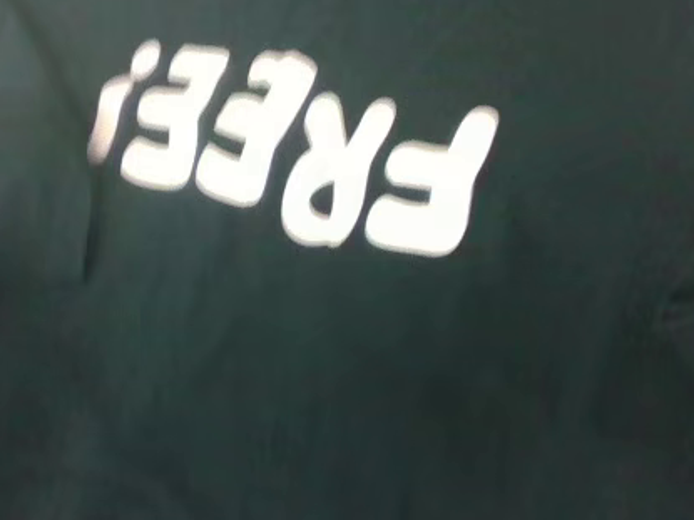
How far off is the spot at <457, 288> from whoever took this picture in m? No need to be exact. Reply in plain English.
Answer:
Measured from the camera, the spot at <457, 288> is 0.30m away.
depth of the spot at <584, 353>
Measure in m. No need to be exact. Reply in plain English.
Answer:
Along the camera's viewing axis, the spot at <584, 353> is 0.27m out.
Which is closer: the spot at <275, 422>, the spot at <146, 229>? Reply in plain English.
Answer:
Weighing the spot at <275, 422> against the spot at <146, 229> for camera distance, the nearer is the spot at <275, 422>.
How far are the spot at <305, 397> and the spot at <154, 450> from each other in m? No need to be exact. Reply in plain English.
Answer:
The estimated distance from the spot at <154, 450> to the spot at <305, 397> is 0.06m.
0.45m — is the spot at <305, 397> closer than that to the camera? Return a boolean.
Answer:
True
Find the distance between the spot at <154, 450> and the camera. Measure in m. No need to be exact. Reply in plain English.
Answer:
The depth of the spot at <154, 450> is 0.33m.
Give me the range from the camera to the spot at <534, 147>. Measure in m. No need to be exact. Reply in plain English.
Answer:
In this image, the depth of the spot at <534, 147> is roughly 0.30m.
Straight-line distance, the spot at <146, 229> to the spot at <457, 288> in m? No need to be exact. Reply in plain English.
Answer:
The vector from the spot at <146, 229> to the spot at <457, 288> has a length of 0.13m.
